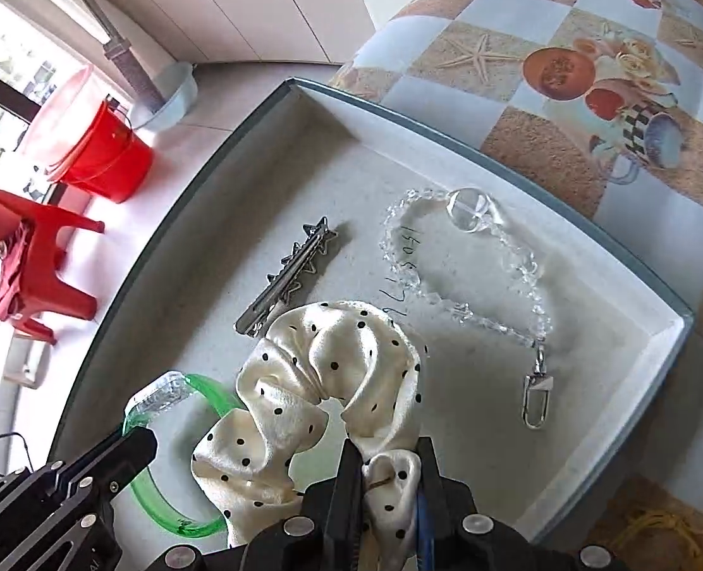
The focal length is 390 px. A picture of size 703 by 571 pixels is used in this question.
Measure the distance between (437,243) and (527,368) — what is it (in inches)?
2.52

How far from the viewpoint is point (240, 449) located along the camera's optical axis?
10.4cm

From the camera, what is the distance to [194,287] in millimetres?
205

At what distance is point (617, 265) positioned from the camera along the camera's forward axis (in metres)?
0.115

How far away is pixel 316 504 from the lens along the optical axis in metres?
0.083

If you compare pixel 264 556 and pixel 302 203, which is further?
pixel 302 203

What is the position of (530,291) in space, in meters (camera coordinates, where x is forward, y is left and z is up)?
(0.144, -0.071, -0.001)

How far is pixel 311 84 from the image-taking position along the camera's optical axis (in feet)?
0.578

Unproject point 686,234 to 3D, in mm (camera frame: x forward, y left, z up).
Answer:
(131, -154, 33)

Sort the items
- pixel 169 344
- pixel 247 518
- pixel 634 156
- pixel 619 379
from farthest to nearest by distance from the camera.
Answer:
pixel 169 344 > pixel 634 156 > pixel 619 379 > pixel 247 518

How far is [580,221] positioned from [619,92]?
0.403ft

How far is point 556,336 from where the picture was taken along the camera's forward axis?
0.137 m

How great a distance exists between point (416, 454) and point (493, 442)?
0.051 meters

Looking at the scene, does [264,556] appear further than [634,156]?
No

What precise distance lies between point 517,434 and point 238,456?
102mm

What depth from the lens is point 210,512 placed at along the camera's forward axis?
161mm

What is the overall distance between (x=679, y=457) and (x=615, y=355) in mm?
54

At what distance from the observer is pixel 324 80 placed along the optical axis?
104.2cm

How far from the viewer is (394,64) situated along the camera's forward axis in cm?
21.5

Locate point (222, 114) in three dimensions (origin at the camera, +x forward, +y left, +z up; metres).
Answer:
(1.182, 0.436, 0.591)

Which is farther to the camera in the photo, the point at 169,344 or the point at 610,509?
the point at 169,344

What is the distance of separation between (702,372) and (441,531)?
0.139 meters

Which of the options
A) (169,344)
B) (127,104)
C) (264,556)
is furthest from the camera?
(127,104)
